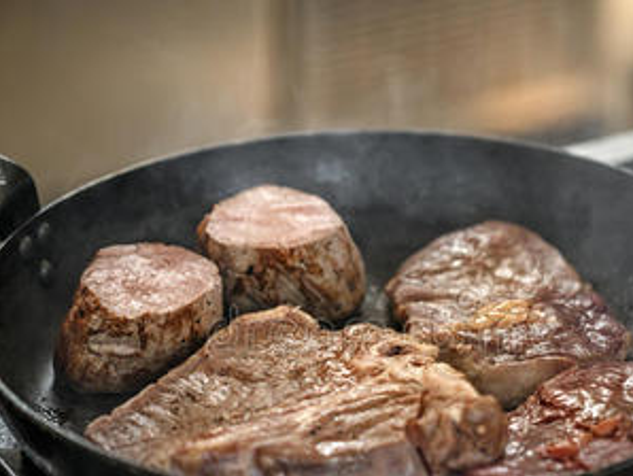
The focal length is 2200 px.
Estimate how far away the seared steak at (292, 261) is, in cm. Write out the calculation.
Edge pixels: (204, 253), (361, 254)
Physical size ~ 6.3 cm
Size in the image = sqrt((361 - 204)**2 + (254 - 253)**2) = 157 px
Depth = focal length * physical size / size in the image = 2200 * 6.3 / 157 = 88.3 cm
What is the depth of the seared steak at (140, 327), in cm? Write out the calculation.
Edge pixels: (64, 318), (223, 318)
Physical size ~ 6.1 cm
Size in the image = 223 - 64 = 159 px
Depth = focal length * physical size / size in the image = 2200 * 6.1 / 159 = 84.4 cm
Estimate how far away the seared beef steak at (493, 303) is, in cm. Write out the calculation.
Edge pixels: (385, 290), (631, 345)
Physical size ~ 10.0 cm
Size in the image = sqrt((631 - 385)**2 + (345 - 290)**2) = 252 px
Depth = focal length * physical size / size in the image = 2200 * 10.0 / 252 = 87.3 cm
